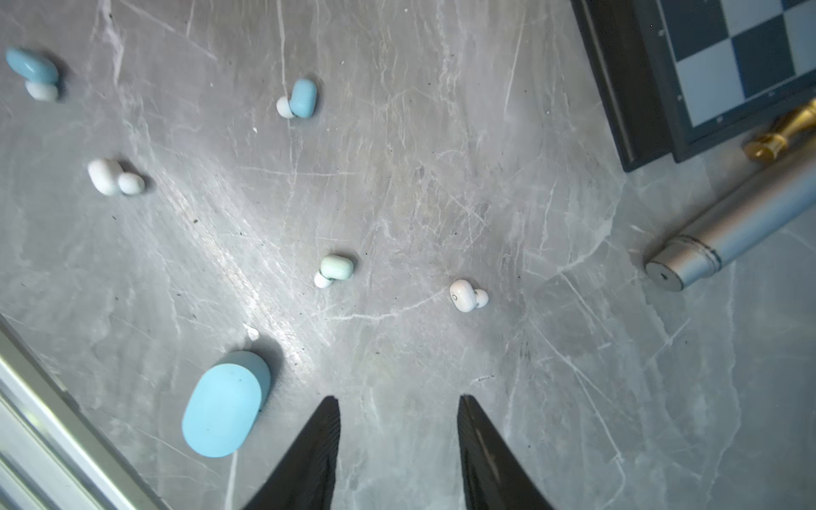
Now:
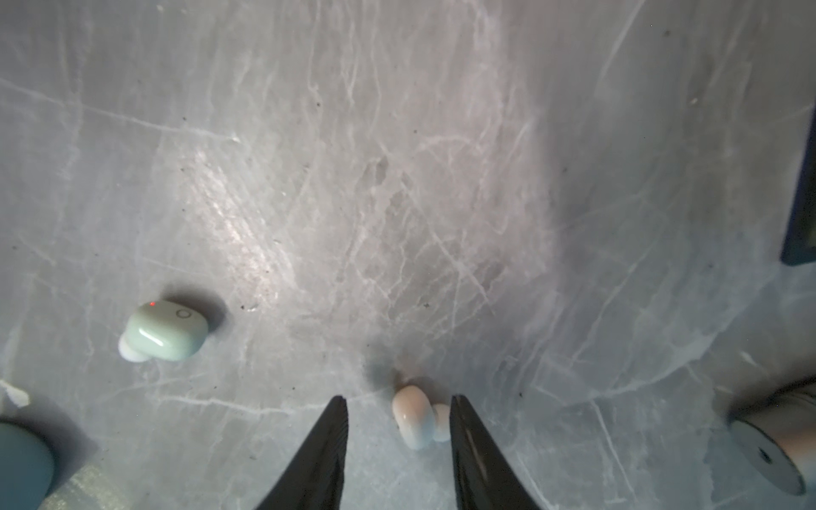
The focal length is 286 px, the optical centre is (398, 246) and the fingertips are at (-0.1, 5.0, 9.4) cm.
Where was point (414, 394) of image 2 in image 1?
[461, 283]
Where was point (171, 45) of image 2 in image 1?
[332, 141]
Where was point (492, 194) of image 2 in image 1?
[473, 171]
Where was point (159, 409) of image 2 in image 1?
[325, 327]
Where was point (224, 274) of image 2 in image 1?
[357, 237]
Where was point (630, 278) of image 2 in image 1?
[553, 197]
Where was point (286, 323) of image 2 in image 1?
[388, 258]
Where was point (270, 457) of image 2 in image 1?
[387, 351]
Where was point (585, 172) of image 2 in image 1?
[512, 152]
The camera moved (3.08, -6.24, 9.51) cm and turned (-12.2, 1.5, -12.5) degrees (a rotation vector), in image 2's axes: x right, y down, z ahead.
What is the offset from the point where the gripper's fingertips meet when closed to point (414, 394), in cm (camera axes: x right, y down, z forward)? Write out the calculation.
Same point in image 1: (461, 283)
Lens distortion: small
Without the rotation = (461, 283) rotated by (12.2, -1.5, 12.5) degrees = (450, 234)
Parallax in y = 234 - 394 = -160 px
Pixels from centre = 234 - 246 = -12 px
Depth = (focal length * move down - pixels from centre * move ahead) / parallax = (286 * (-6.24) - (-12) * 9.51) / (-160) = (-1784.64 - (-114.12)) / (-160) = -1670.52 / (-160) = 10.4 cm
Right of the camera: about 0.6 cm
Down from the camera: about 5.0 cm
From the fingertips = (right, down, depth) - fingertips = (0.6, 5.0, 10.4) - (-0.1, 5.0, 9.4) = (0.7, 0.0, 1.0) cm
If I closed now, would that point be between the fingertips? maybe
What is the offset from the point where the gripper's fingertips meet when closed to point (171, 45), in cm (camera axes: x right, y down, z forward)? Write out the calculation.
Same point in image 1: (332, 141)
Lens distortion: small
Without the rotation = (332, 141) rotated by (12.2, -1.5, 12.5) degrees = (350, 49)
Parallax in x = 350 - 171 = 179 px
Pixels from centre = 350 - 398 = -48 px
Depth = (focal length * move right - pixels from centre * move ahead) / parallax = (286 * 3.08 - (-48) * 9.51) / 179 = (880.88 - (-456.48)) / 179 = 1337.36 / 179 = 7.5 cm
Right of the camera: about -6.0 cm
Down from the camera: about -4.9 cm
From the fingertips = (right, down, depth) - fingertips = (-6.0, -4.9, 7.5) - (-0.1, 5.0, 9.4) = (-5.9, -9.9, -1.9) cm
If I closed now, would that point be between the fingertips? no
